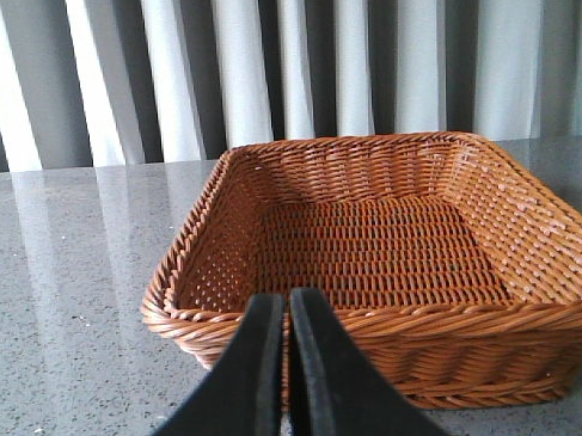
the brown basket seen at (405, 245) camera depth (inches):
17.9
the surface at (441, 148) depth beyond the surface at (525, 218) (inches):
5.9
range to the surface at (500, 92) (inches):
29.3
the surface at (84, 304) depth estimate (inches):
17.2
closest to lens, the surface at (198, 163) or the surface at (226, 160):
surface at (226, 160)
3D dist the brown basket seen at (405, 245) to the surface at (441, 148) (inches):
5.3
